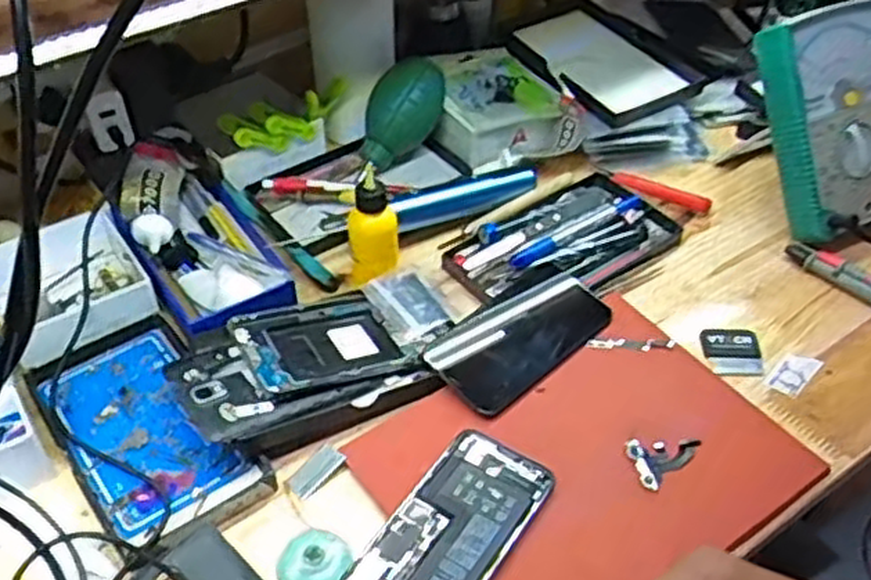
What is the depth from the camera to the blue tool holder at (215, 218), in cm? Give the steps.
Edge pixels: (111, 209), (297, 302)
Real span parallel to the image plane ≈ 16.0 cm
Span in the image = √((297 - 111)² + (302 - 209)²) = 208 px
Focal length ≈ 840 px
Distance from the camera = focal length × real span / span in the image = 840 × 16.0 / 208 = 64.6 cm
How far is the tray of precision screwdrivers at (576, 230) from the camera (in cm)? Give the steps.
Edge pixels: (468, 290), (650, 204)
Real span parallel to the image plane ≈ 15.9 cm
Span in the image = √((650 - 468)² + (290 - 204)²) = 201 px
Distance from the camera = focal length × real span / span in the image = 840 × 15.9 / 201 = 66.4 cm
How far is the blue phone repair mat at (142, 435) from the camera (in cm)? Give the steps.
Edge pixels: (106, 338), (221, 524)
Real span parallel to the image plane ≈ 14.3 cm
Span in the image = √((221 - 106)² + (524 - 338)²) = 219 px
Distance from the camera = focal length × real span / span in the image = 840 × 14.3 / 219 = 54.8 cm
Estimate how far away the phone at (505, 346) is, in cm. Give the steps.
Edge pixels: (451, 389), (583, 284)
Real span parallel to the image plane ≈ 11.9 cm
Span in the image = √((583 - 451)² + (389 - 284)²) = 169 px
Distance from the camera = focal length × real span / span in the image = 840 × 11.9 / 169 = 59.1 cm
